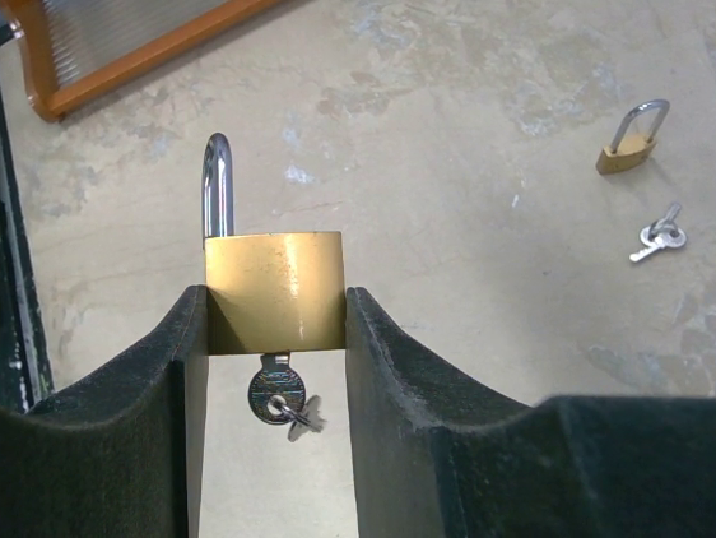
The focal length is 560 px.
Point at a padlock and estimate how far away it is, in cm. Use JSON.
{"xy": [274, 273], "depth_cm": 14.9}
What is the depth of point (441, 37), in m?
0.44
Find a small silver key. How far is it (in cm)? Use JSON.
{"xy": [672, 239], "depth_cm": 33.7}
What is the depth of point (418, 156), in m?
0.41
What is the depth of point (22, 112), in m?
0.56
